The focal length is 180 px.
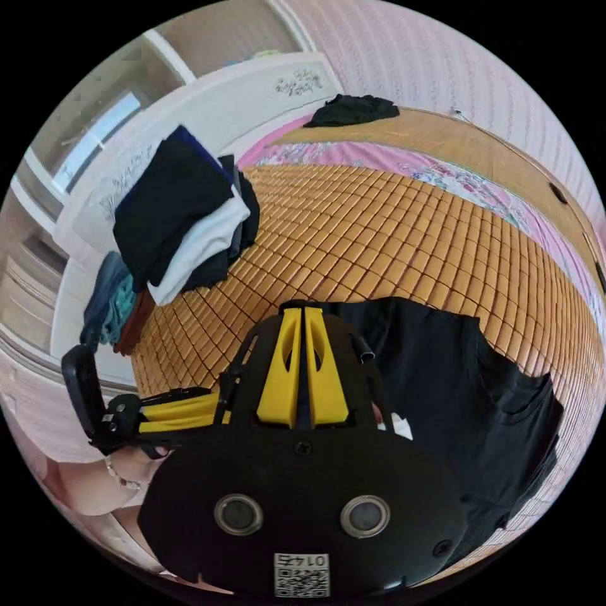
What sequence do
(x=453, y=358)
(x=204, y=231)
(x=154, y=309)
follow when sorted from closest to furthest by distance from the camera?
(x=453, y=358) → (x=204, y=231) → (x=154, y=309)

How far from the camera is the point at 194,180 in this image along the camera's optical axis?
205 mm

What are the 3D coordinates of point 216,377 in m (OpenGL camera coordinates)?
(-0.141, -0.111, -0.252)

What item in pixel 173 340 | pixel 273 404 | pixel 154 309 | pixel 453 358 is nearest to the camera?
pixel 273 404

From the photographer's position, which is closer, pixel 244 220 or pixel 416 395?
pixel 416 395

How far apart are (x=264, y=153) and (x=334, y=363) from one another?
87.1cm

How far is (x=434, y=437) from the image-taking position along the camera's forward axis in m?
0.13

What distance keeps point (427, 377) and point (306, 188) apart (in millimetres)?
435

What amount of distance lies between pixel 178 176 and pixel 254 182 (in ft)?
1.09

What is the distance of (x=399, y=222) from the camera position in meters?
0.25

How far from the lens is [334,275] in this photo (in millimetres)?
249

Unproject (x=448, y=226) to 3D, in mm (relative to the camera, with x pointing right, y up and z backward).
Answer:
(244, 138, -219)

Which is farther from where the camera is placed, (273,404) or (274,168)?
(274,168)

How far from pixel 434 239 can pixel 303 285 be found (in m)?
0.22

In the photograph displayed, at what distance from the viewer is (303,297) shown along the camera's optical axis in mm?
253

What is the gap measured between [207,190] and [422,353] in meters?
0.37

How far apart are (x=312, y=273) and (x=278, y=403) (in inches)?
8.71

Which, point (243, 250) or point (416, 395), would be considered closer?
point (416, 395)

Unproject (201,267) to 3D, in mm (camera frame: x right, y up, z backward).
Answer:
(-198, 80, -301)

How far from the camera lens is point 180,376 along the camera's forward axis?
0.28 metres

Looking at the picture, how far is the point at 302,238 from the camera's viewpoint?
0.30 metres

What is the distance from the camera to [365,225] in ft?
0.88

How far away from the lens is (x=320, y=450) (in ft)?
0.14
